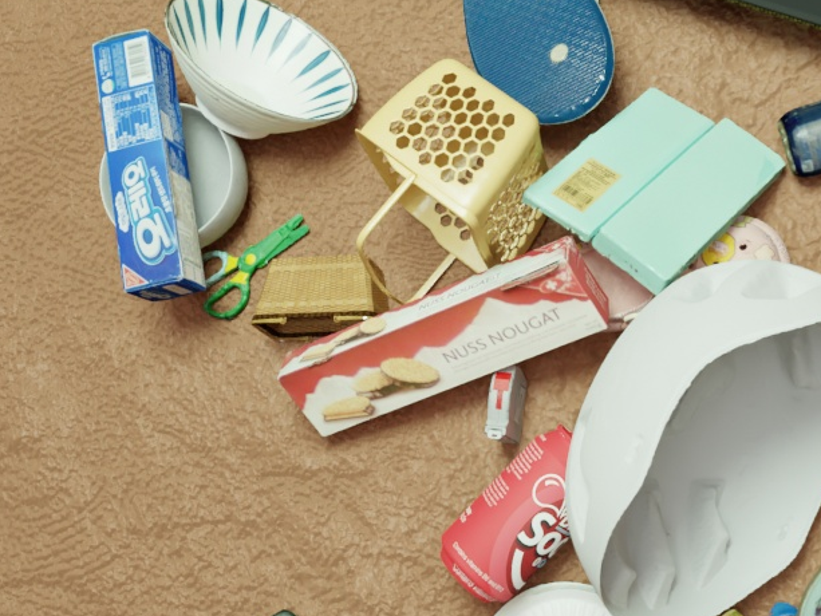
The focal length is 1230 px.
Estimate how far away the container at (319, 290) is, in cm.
106.3
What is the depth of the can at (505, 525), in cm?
98.1
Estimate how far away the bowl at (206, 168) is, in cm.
111.1
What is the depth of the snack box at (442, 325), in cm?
98.9
